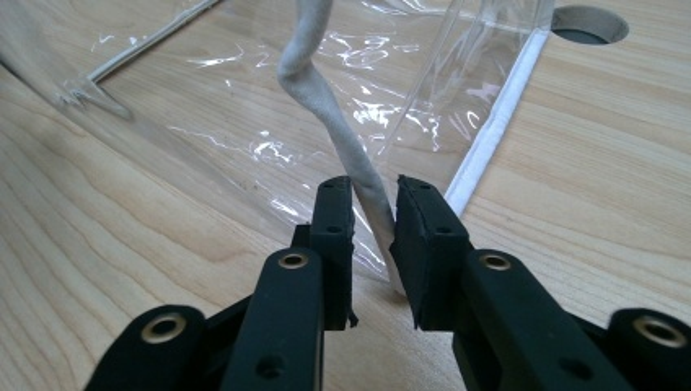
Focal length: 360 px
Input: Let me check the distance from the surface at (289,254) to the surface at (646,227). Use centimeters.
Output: about 15.4 centimeters
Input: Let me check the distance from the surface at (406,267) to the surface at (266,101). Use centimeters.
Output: about 15.2 centimeters
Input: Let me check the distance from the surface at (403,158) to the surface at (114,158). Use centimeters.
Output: about 15.4 centimeters
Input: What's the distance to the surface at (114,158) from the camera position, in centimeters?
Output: about 19.0 centimeters
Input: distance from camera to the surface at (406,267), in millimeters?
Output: about 91 millimeters
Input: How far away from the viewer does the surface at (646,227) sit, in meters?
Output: about 0.145 meters
